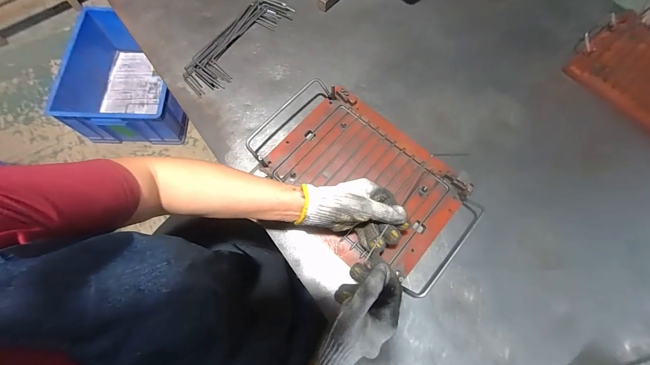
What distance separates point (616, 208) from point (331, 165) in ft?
1.611

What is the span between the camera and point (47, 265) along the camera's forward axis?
0.632 feet

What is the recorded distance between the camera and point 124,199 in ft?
0.957

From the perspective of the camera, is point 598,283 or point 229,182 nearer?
point 229,182

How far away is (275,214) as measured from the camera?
0.381 meters

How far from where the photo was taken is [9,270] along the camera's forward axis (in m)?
0.173

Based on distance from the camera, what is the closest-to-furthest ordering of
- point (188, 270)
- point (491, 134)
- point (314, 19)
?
point (188, 270) → point (491, 134) → point (314, 19)

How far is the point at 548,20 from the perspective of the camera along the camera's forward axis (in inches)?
25.14

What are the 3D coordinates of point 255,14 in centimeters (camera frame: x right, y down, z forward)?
(-14.7, -35.3, 60.6)

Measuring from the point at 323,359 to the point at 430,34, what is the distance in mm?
617

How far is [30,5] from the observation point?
1421 millimetres

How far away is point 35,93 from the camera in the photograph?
1.298 m

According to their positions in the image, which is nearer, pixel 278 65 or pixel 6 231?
pixel 6 231

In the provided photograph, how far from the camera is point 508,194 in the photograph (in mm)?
515

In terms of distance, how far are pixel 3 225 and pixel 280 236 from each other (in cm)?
32.2

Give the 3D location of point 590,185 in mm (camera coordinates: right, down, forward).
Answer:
(466, 5, 508)

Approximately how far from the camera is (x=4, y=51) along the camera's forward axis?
133.6cm

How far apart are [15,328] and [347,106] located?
48.5 cm

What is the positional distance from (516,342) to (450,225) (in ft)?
0.619

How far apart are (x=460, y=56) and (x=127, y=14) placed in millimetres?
695

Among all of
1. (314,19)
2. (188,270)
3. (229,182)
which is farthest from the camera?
(314,19)

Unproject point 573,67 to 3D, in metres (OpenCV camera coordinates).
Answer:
(0.511, -0.238, 0.594)

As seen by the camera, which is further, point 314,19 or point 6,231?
point 314,19
